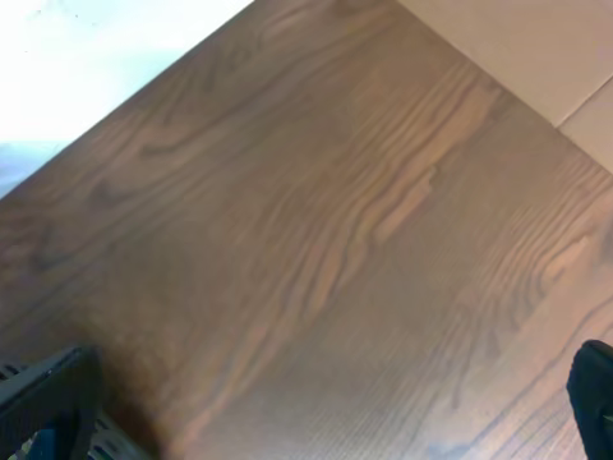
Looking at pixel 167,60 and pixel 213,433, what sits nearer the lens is pixel 213,433.
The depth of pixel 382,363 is 44.7 cm.
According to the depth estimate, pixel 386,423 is 43.2 cm from the camera.
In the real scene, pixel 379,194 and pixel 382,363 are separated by 19.4 cm, point to point.
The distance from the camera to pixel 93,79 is 48.3 cm.
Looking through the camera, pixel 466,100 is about 52.3 cm away.
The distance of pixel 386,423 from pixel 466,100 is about 40.5 cm.
